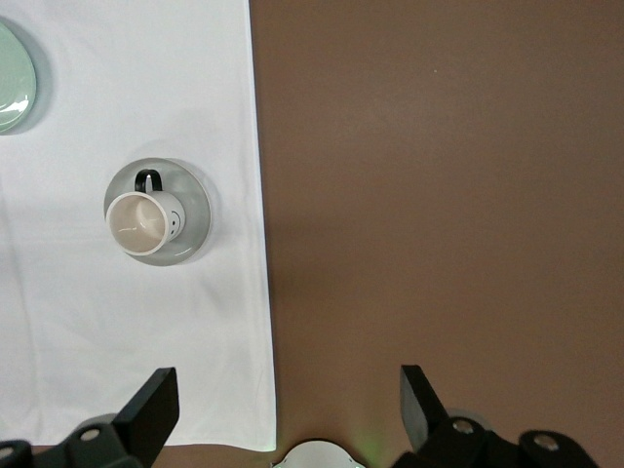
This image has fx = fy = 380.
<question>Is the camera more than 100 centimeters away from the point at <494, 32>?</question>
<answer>No.</answer>
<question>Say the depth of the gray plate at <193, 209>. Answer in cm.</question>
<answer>63.4 centimeters.</answer>
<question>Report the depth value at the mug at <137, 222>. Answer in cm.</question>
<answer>60.0 centimeters.</answer>
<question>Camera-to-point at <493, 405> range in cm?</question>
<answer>66.7 centimeters.</answer>
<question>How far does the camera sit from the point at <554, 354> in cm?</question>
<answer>64.5 centimeters.</answer>
